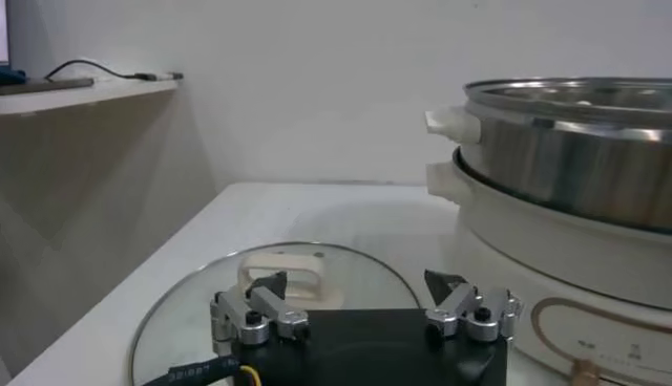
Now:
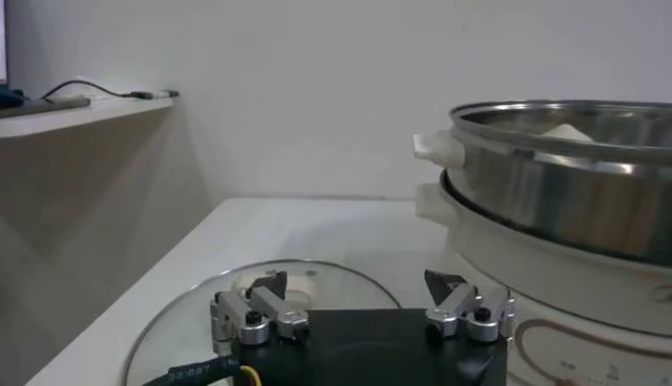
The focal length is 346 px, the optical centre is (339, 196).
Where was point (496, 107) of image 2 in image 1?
[511, 85]
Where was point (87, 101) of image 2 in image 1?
[91, 81]
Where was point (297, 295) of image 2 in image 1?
[306, 274]
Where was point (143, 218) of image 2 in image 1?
[148, 203]
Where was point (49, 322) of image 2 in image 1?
[58, 307]
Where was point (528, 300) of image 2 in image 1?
[545, 277]
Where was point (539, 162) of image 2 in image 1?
[559, 131]
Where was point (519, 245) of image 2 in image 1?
[536, 221]
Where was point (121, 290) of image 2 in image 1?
[127, 275]
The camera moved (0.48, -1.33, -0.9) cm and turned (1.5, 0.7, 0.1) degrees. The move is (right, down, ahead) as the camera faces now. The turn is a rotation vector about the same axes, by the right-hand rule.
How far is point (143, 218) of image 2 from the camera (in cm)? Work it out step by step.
Same point in image 1: (148, 203)
Lens distortion: small
With the camera's turn undone = (148, 203) rotated by (-1.5, -0.7, -0.1) degrees = (142, 212)
Shift in y = 212 - 218 = -6 px, too small to triangulate
Depth ≈ 78.8 cm
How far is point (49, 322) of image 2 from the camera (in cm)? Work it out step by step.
Same point in image 1: (58, 307)
Lens distortion: small
With the camera's turn undone = (58, 307) rotated by (-1.5, -0.7, -0.1) degrees = (49, 319)
Shift in y = 319 - 322 = -3 px, too small to triangulate
Depth ≈ 92.7 cm
